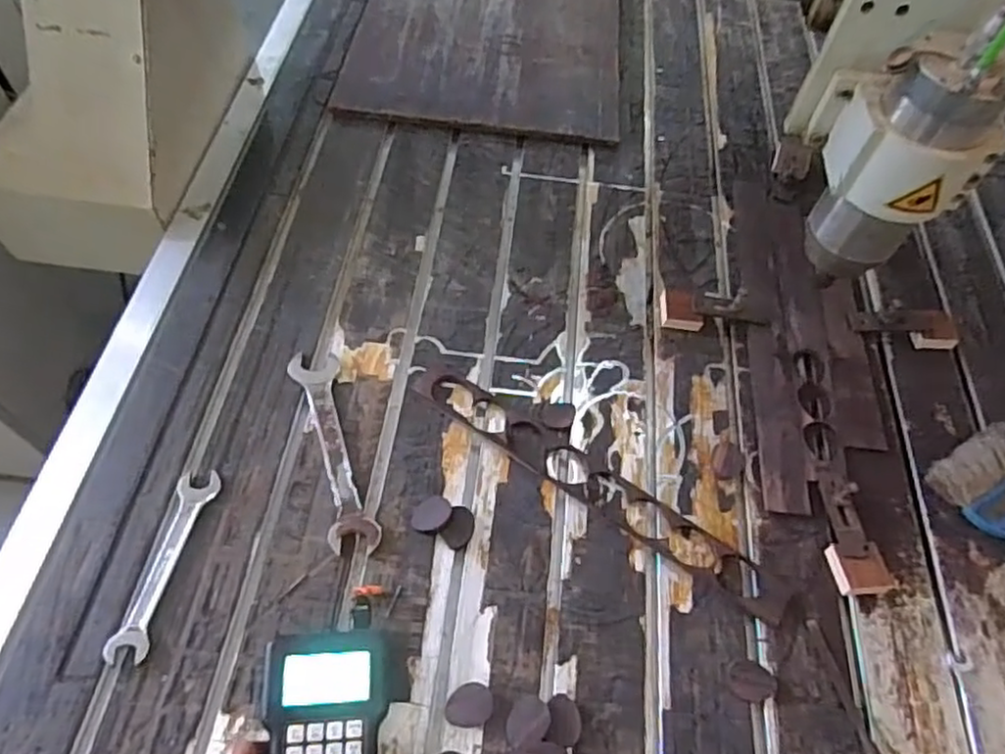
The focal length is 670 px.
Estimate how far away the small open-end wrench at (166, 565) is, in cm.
66.1
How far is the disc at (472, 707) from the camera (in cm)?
61.4
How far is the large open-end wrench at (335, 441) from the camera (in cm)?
73.9
